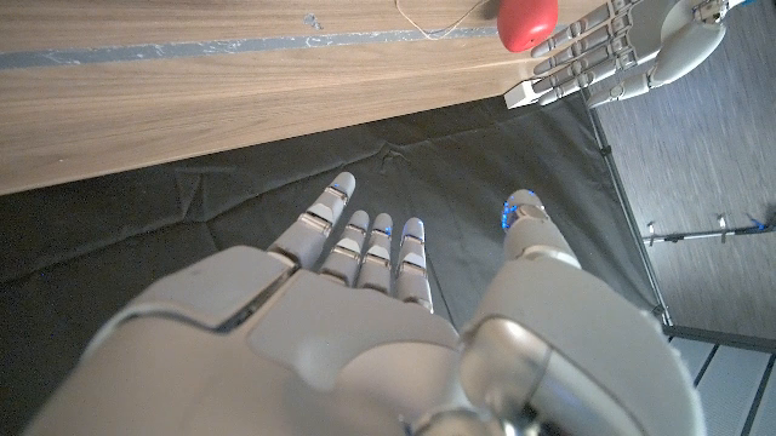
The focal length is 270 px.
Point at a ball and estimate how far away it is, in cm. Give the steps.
Position in the image: (526, 19)
Edge pixels: (497, 26), (554, 26)
Size in the image = 554 − 497 = 57 px
True size ≈ 7.1 cm
Distance from the camera = focal length × true size ÷ size in the image = 270 × 7.1 ÷ 57 = 33.6 cm
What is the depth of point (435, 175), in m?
0.672
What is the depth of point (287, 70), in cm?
35.3
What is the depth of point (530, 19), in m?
0.343
